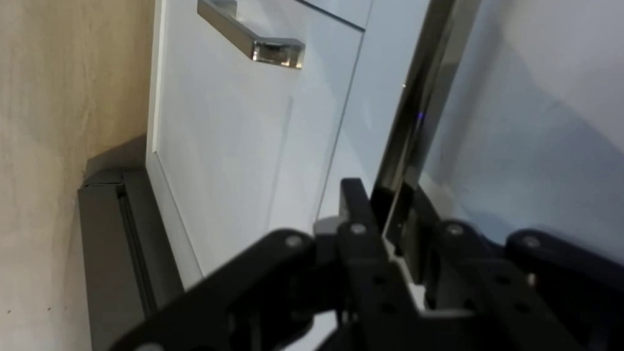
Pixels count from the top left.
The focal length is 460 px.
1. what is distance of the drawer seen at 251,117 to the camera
Around 35.8 cm.
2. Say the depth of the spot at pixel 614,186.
Around 12.0 cm.
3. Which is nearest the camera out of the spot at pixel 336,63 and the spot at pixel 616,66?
The spot at pixel 616,66.
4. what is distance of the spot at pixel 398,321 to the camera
Around 8.6 cm.
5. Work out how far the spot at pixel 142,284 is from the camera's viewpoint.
Around 63.8 cm.
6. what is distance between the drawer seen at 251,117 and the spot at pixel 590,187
Around 26.7 cm.
